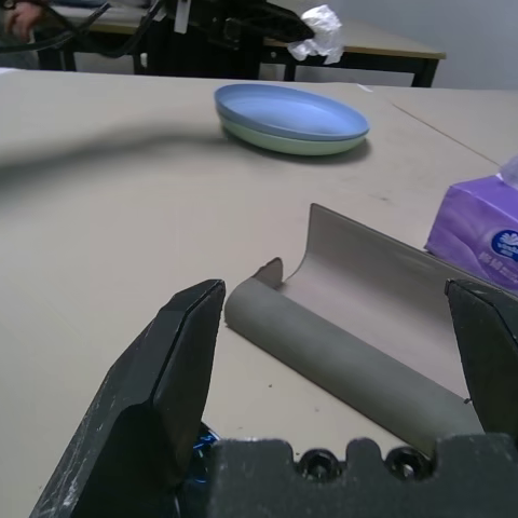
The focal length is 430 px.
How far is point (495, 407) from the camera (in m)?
0.093
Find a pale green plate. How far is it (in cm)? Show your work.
Pixel: (312, 148)
Endpoints: (228, 131), (352, 148)
Size in the image = √((352 - 228)² + (148 - 131)²) = 125 px
True size ≈ 14.3 cm
Depth = focal length × true size / size in the image = 430 × 14.3 / 125 = 49.2 cm
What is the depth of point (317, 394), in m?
0.220
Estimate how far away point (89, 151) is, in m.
0.407
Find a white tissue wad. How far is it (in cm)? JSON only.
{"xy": [326, 43], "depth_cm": 41.9}
